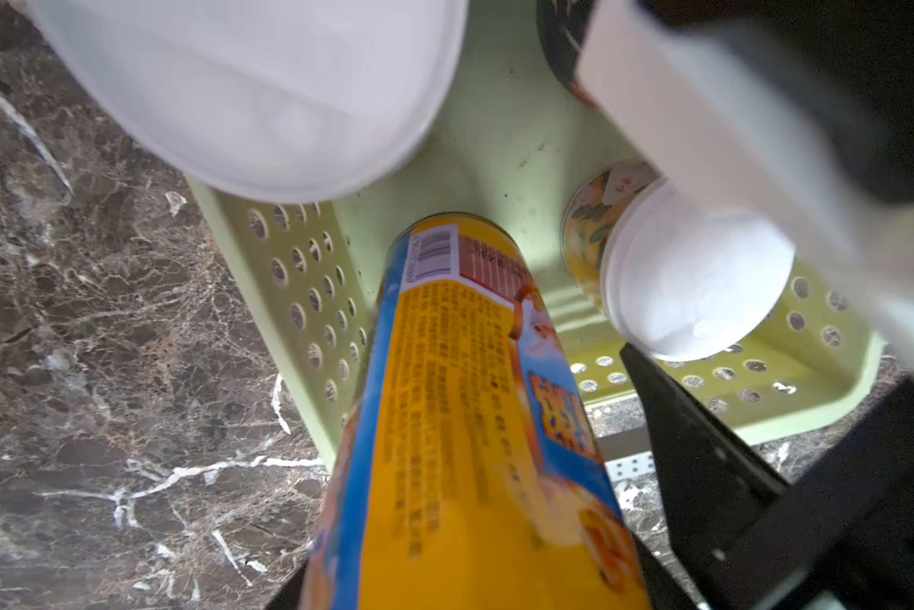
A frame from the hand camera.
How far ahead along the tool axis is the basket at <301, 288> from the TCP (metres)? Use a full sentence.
Looking down the gripper's axis, the fingertips are behind the basket at <301, 288> by 0.065 m.
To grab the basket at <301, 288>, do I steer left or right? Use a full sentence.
For alignment with the basket at <301, 288>, the direction of travel is left.
